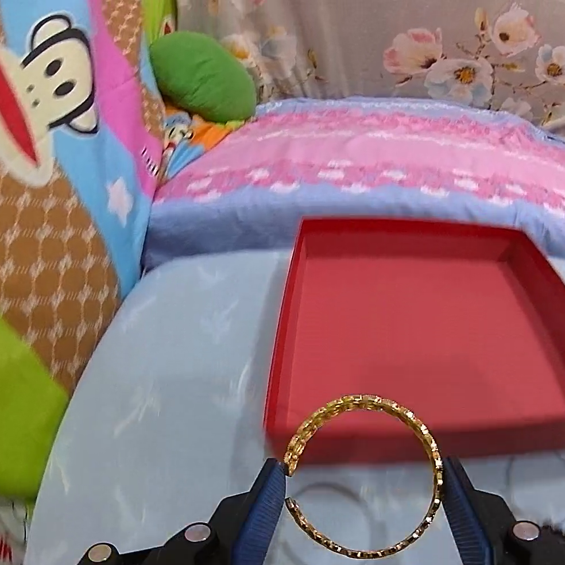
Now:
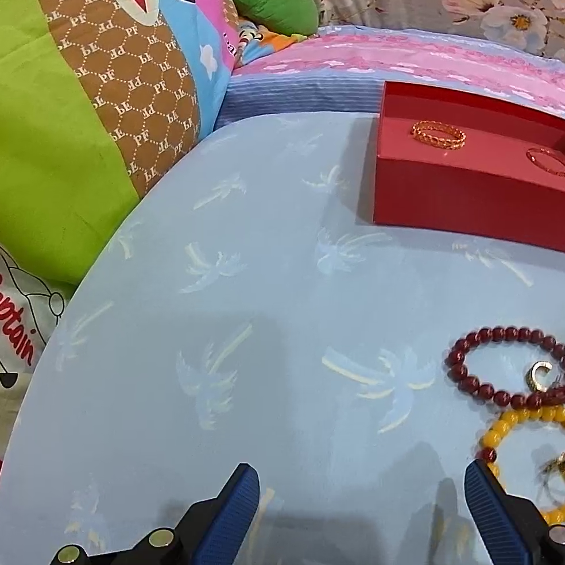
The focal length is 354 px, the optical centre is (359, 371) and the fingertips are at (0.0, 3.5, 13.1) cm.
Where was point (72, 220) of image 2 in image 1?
[9, 440]
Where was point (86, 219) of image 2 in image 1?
[23, 430]
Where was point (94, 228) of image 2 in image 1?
[33, 436]
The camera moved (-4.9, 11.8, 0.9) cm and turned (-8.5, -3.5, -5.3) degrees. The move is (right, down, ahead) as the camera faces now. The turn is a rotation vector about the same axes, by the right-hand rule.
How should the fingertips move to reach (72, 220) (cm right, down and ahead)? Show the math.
In image 1: (9, 440)
Lens distortion: too large to triangulate
Depth ≈ 18.2 cm
Right of the camera ≈ -21.6 cm
Down from the camera ≈ -11.3 cm
From the fingertips = (right, down, depth) − fingertips = (-21.6, -11.3, 18.2) − (0.0, 3.5, 13.1) = (-21.6, -14.8, 5.1) cm
Between the fingers? no
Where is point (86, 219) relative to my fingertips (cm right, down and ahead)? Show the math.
In image 1: (23, 430)
Lens distortion: too large to triangulate
Depth ≈ 19.5 cm
Right of the camera ≈ -21.2 cm
Down from the camera ≈ -11.8 cm
From the fingertips = (right, down, depth) − fingertips = (-21.2, -11.8, 19.5) − (0.0, 3.5, 13.1) = (-21.2, -15.3, 6.4) cm
Between the fingers? no
